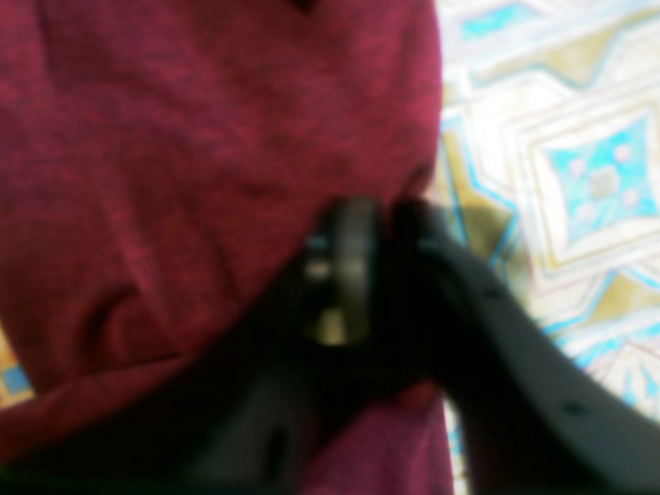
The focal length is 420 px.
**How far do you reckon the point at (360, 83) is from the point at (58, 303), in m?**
That's roughly 0.094 meters.

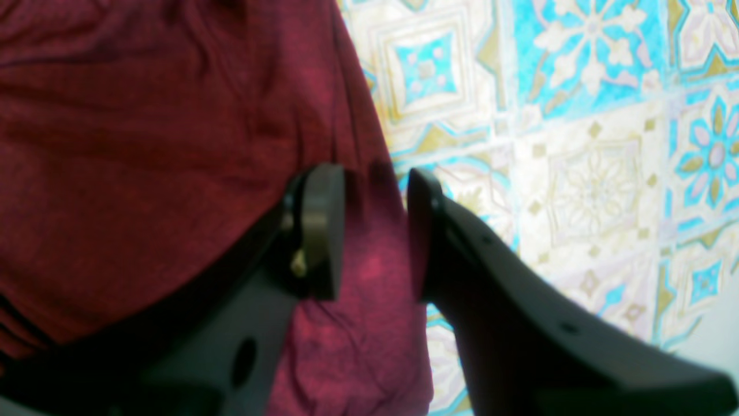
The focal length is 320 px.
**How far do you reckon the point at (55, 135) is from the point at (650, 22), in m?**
That's roughly 0.299 meters.

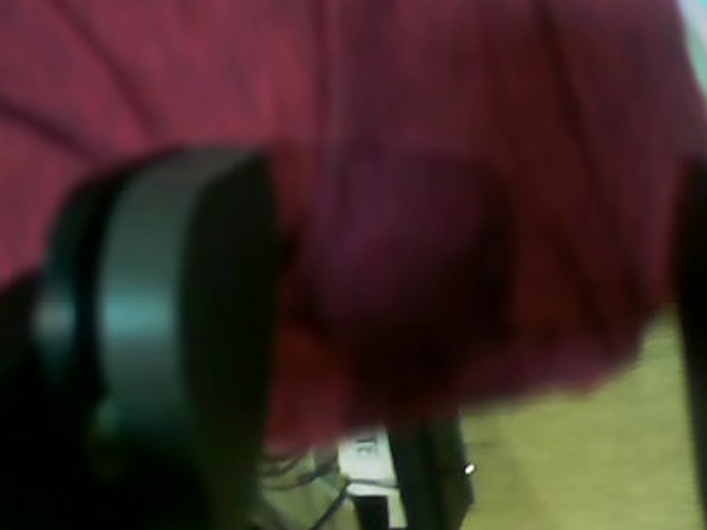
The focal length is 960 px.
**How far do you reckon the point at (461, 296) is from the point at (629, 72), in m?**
That's roughly 0.038 meters.

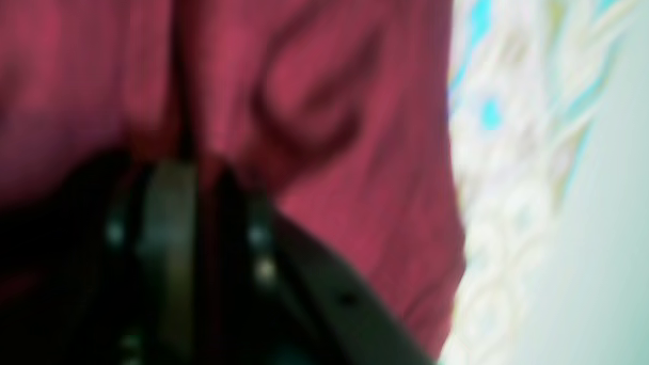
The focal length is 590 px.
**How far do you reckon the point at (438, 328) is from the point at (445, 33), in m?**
That's roughly 0.089 meters.

